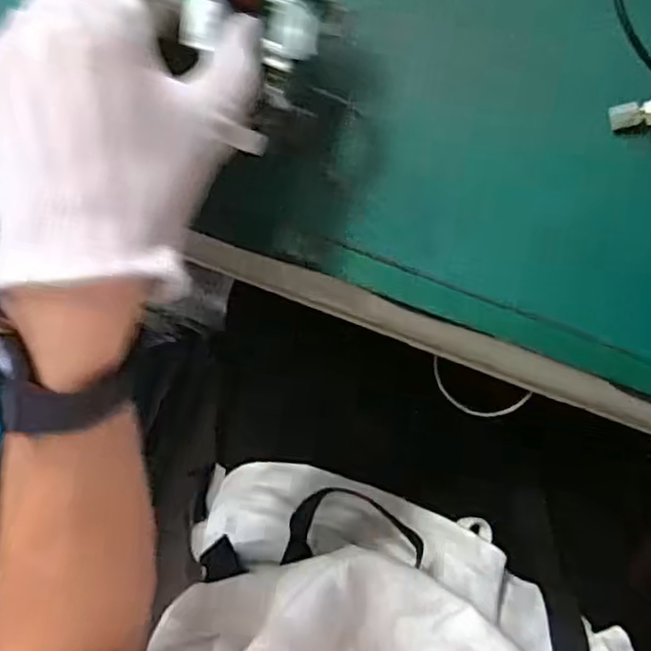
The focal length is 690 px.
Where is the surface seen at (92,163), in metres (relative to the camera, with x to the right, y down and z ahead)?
(-0.077, -0.055, 0.230)

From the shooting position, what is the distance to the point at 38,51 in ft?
0.738

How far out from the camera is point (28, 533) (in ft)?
1.005

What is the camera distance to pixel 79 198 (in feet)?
0.757

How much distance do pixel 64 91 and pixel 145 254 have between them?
58mm

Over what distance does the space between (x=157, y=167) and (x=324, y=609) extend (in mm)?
246

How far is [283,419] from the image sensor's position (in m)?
0.632

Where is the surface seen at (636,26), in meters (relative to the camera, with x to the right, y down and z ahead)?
(0.149, -0.144, 0.317)

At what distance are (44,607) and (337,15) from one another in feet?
0.982

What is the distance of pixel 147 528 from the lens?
1.146ft

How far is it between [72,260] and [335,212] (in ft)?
0.476

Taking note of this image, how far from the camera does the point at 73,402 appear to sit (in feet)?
0.867

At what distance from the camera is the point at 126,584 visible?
0.345 metres

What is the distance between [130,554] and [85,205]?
0.185 m

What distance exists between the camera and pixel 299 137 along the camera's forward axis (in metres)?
0.330

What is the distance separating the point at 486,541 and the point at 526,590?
0.041 metres

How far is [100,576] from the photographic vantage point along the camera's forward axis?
0.329 metres

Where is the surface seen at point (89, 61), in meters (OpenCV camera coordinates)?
(-0.076, -0.087, 0.223)
